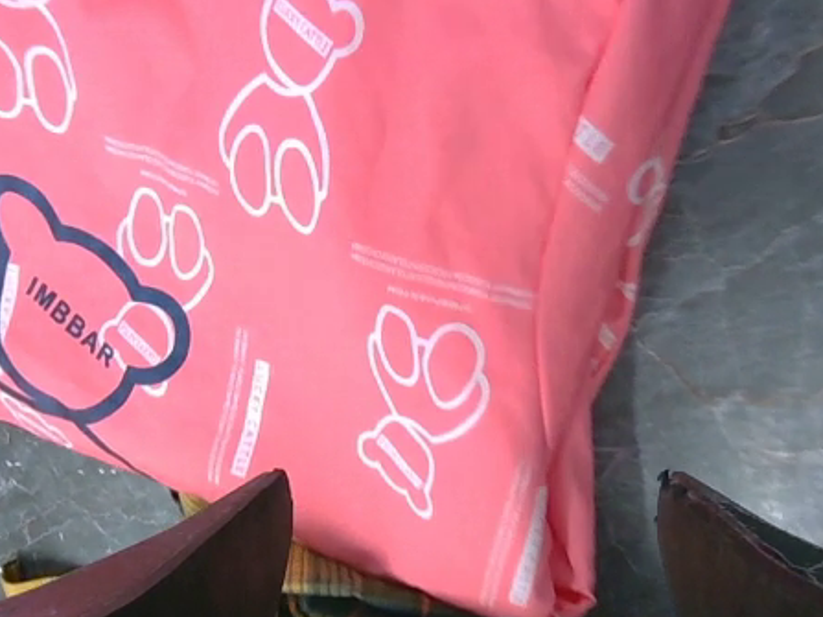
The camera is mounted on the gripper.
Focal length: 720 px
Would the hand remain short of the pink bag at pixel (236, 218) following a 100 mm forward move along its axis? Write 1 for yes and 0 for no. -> 0
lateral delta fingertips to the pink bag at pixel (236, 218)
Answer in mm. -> left: 66 mm
